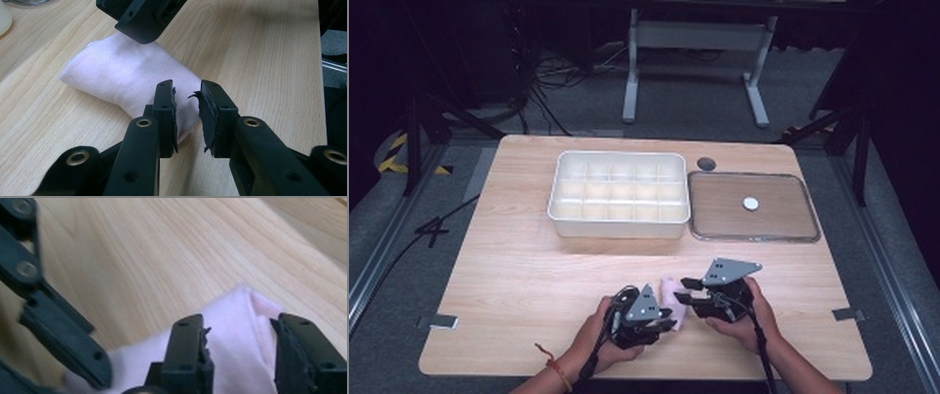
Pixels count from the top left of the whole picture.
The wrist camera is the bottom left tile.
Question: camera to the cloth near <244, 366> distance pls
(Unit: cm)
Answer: It's about 10 centimetres away.

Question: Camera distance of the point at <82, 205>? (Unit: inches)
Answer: Approximately 9 inches.

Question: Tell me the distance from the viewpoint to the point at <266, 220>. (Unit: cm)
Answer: Somewhere near 21 centimetres.

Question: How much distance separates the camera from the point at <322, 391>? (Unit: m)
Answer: I'd estimate 0.07 metres.

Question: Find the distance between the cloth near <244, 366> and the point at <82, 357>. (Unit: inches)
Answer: That's roughly 2 inches.

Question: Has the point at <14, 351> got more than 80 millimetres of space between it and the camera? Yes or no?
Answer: yes

